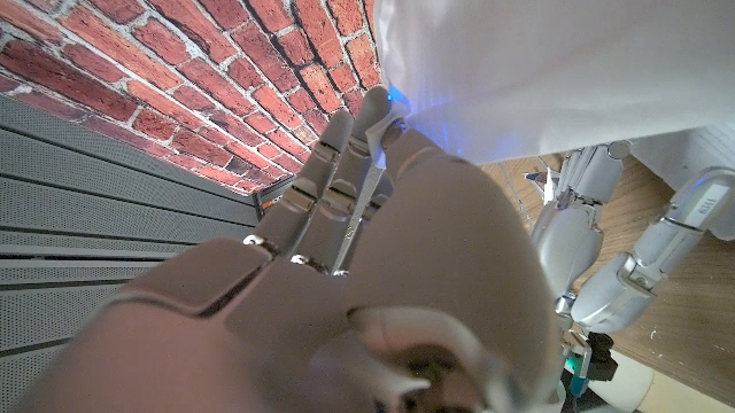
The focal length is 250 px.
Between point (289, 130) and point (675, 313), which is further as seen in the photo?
point (289, 130)

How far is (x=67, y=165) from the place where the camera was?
1165mm

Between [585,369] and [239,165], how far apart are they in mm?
1002

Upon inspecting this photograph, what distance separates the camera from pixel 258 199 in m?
2.422

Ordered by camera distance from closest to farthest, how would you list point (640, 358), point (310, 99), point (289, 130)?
point (640, 358) < point (310, 99) < point (289, 130)

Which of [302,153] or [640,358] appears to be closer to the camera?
[640,358]

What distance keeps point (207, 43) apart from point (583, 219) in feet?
2.177

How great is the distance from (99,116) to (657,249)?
2.902 feet

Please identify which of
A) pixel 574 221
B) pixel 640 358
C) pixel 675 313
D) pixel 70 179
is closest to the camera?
pixel 574 221

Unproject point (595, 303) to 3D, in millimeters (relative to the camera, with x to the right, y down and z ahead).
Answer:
(164, 60, 187)

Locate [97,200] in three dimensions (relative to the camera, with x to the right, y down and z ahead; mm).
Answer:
(-1341, -68, 1248)

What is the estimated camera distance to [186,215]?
66.45 inches

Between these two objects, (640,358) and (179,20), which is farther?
(179,20)

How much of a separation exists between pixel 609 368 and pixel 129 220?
74.40 inches

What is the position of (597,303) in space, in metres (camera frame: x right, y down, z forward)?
(0.164, 0.059, 0.186)

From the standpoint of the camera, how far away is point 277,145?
2.903ft

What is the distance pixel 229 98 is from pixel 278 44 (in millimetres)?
190

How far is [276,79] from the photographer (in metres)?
0.637

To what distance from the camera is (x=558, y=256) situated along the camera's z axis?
0.213 metres

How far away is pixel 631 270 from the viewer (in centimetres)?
17.0

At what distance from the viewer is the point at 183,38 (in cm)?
48.6

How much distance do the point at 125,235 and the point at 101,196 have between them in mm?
203

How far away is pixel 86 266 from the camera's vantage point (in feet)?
3.804
